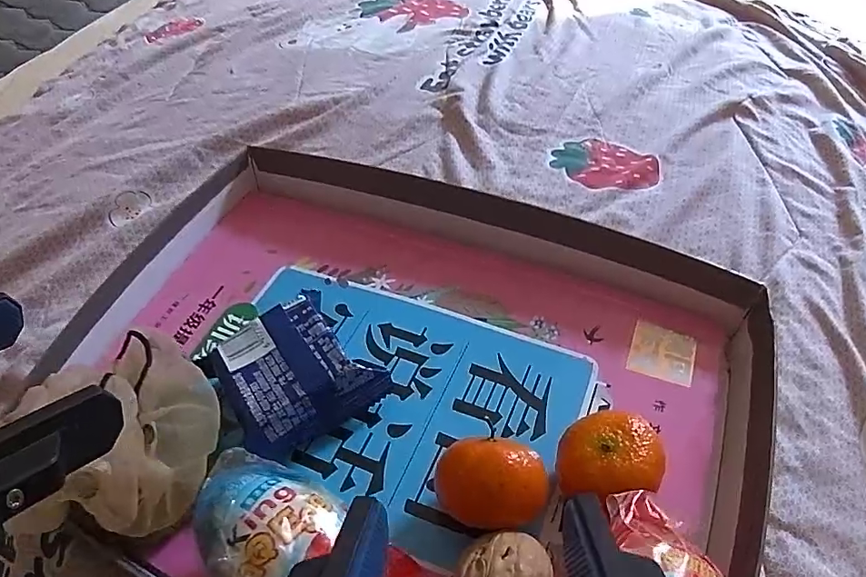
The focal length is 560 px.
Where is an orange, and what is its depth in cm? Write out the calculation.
Pixel: (609, 452)
Endpoints: (557, 452), (664, 452)
Size in the image = 664 - 557 = 107 px
True size ≈ 3.9 cm
Depth = focal length × true size / size in the image = 560 × 3.9 / 107 = 20.4 cm
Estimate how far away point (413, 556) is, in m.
0.195
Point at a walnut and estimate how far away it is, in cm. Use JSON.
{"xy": [502, 574], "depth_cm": 16.6}
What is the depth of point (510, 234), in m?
0.281
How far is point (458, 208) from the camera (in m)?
0.284
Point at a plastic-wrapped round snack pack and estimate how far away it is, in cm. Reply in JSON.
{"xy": [260, 517], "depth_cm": 14.8}
